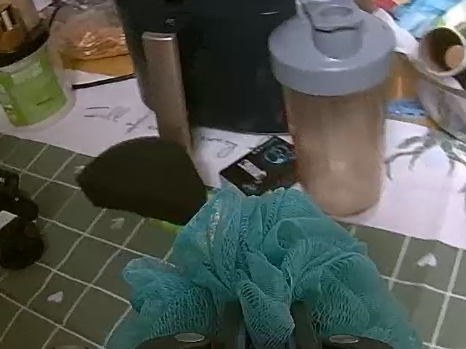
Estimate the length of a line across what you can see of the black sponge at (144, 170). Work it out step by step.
Actual span ≈ 6.8 cm
Edge pixels: (135, 213), (152, 137)
Span in the image = √((152 − 135)² + (213 − 137)²) = 78 px
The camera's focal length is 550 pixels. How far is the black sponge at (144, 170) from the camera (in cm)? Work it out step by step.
Distance from the camera = focal length × actual span / span in the image = 550 × 6.8 / 78 = 47.9 cm
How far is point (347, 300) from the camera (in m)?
0.14
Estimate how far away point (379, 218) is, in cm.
45.9
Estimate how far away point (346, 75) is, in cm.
34.4
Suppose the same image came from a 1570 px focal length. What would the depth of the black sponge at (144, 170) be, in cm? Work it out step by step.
Distance from the camera = focal length × actual span / span in the image = 1570 × 6.8 / 78 = 136.9 cm
